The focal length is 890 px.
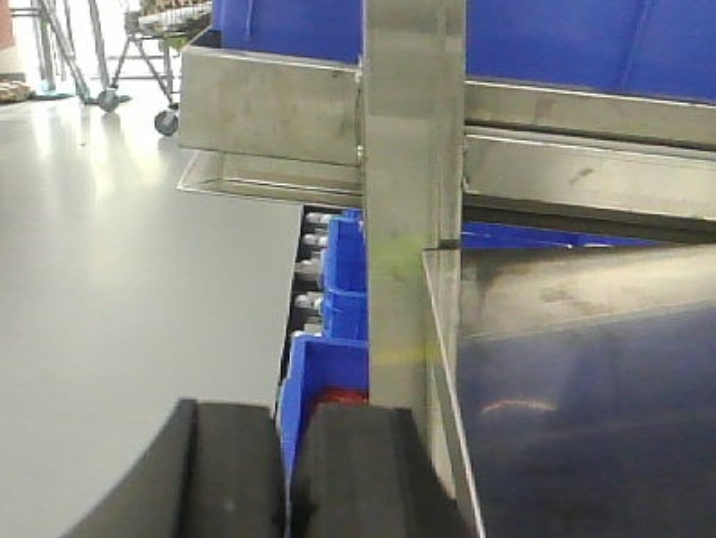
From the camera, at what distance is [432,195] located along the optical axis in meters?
0.589

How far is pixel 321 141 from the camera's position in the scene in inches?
24.24

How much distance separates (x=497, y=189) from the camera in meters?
0.598

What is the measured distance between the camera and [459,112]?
570 mm

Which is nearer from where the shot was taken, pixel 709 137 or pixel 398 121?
pixel 398 121

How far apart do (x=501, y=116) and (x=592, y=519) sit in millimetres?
338

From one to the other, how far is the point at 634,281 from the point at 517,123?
0.138m

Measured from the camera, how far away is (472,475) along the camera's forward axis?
364mm

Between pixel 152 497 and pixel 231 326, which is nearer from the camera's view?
pixel 152 497

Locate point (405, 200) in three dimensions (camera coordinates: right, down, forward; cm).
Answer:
(3.1, -4.5, 58.9)

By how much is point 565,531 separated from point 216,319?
178.1 cm

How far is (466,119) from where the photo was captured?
0.620 metres

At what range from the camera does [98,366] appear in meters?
1.867

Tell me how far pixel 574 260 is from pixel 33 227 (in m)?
2.362

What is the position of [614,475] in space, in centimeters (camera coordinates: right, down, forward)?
(10.0, 8.1, 36.6)

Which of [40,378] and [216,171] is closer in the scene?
[216,171]

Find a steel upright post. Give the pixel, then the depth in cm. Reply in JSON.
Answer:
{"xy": [412, 112], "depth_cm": 56.6}

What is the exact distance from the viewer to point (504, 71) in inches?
27.25
